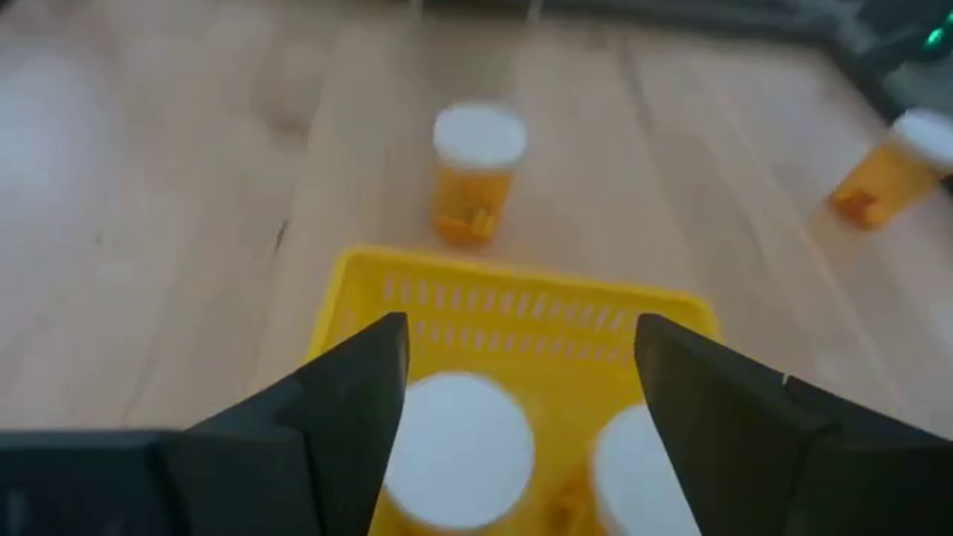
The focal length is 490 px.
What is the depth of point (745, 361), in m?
0.082
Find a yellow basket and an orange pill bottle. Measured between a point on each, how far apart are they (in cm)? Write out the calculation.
Yellow basket: at (533, 329), depth ≈ 21.6 cm
Orange pill bottle: at (898, 173), depth ≈ 30.7 cm
Offset across the image ≈ 25.9 cm
Depth offset = 30.7 − 21.6 = 9.1 cm
Total distance = √(offset across the image² + depth offset²) = √(25.9² + 9.1²) = 27.5 cm
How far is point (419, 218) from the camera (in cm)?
28.0
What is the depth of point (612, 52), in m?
0.435
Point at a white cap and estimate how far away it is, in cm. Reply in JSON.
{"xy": [457, 474], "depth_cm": 13.4}
